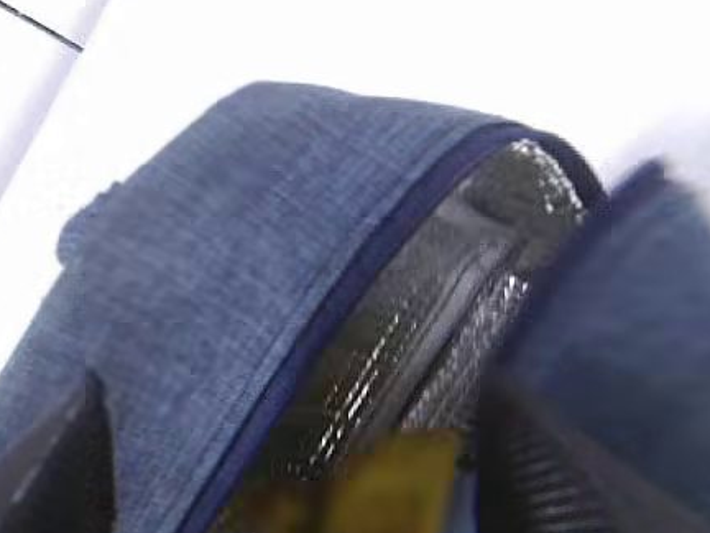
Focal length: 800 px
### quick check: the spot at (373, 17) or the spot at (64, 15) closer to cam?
spot at (373, 17)

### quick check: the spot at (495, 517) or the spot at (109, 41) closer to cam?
spot at (495, 517)

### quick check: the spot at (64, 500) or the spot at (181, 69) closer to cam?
spot at (64, 500)

